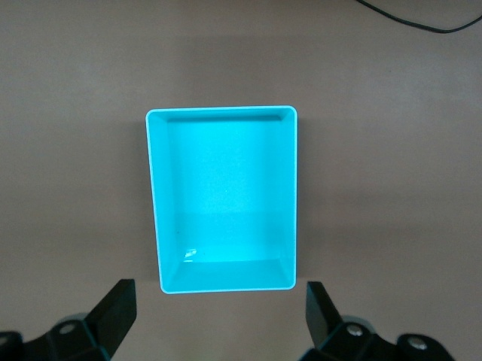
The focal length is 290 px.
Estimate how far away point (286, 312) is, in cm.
63.8
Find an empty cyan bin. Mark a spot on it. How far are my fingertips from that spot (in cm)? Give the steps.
Where the fingertips would meet: pixel (223, 287), depth ≈ 16.4 cm
Empty cyan bin: pixel (220, 109), depth ≈ 45.8 cm
Ahead = object depth − fingertip depth = 45.8 − 16.4 = 29.4 cm
Right of the fingertips ≈ -2.5 cm
Down from the fingertips ≈ -17.3 cm
Total distance = √(ahead² + right² + down²) = √(29.4² + (-2.5)² + (-17.3)²) = 34.2 cm
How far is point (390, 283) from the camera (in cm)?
62.9
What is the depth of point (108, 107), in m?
0.556
